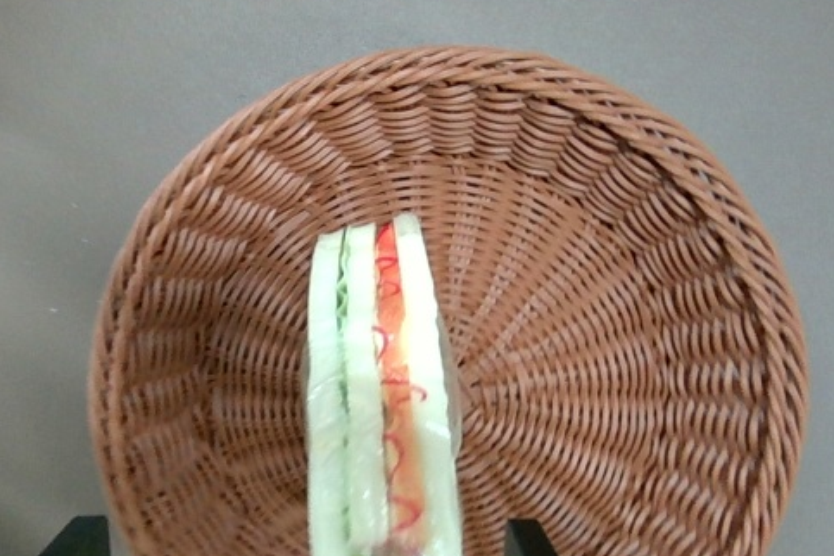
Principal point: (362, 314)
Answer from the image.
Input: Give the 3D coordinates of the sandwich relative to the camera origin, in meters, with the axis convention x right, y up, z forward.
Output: [0.007, -0.031, 0.236]
